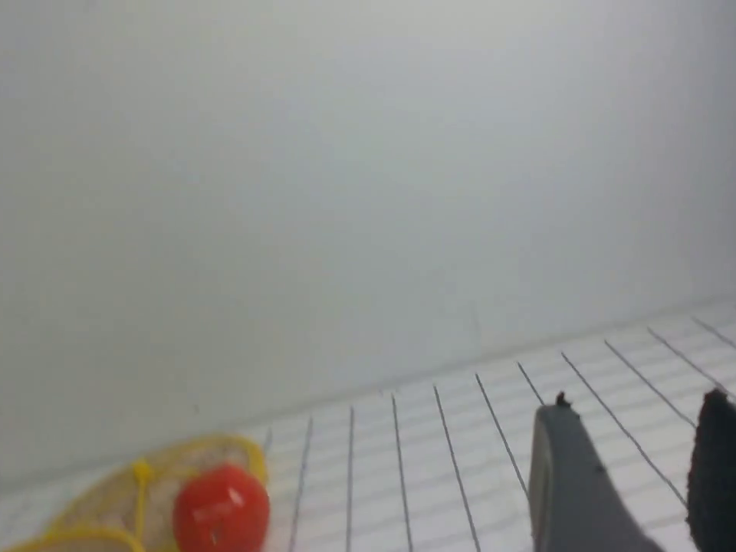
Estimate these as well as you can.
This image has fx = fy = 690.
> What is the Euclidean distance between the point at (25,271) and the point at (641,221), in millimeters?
656 mm
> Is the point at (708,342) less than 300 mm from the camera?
no
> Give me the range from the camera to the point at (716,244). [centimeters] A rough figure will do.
76 cm
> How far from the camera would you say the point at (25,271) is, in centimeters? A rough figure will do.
74 cm
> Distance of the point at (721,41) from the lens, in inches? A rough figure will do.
27 in
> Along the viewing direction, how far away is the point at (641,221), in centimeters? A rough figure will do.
75 cm
